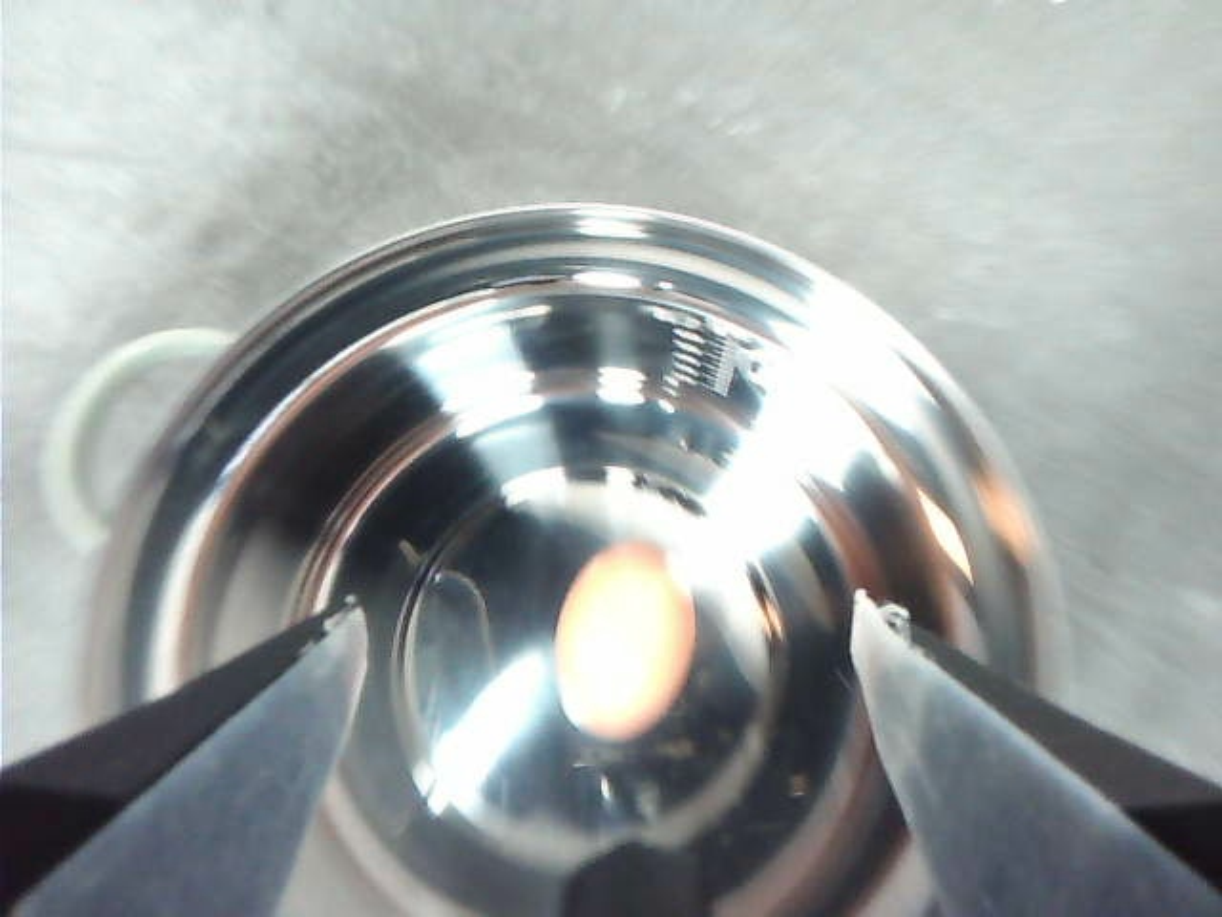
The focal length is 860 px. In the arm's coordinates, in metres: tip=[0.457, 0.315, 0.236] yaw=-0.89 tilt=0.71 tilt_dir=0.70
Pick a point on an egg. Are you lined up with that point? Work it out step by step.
Egg: at (625, 640)
Spot straight below the gripper: (628, 691)
Gap right in the image ≈ -0.001 m
Gap up in the image ≈ 0.015 m
Image right, in the arm's axes = (cos(yaw), sin(yaw)) = (cos(-0.89), sin(-0.89)) = (0.629, -0.777)
Image up, in the arm's axes = (-sin(yaw), cos(yaw)) = (0.777, 0.629)
Move = gap right × image right + gap up × image up = -0.001 × (0.629, -0.777) + 0.015 × (0.777, 0.629) = (0.011, 0.010) m
Target = tip + move = (0.457, 0.315) + (0.011, 0.010) = (0.468, 0.325) m
Length of the move = √(0.011² + 0.010²) = 0.015 m
Lined up (within 0.02 m)? 0.015 < 0.02, so yes
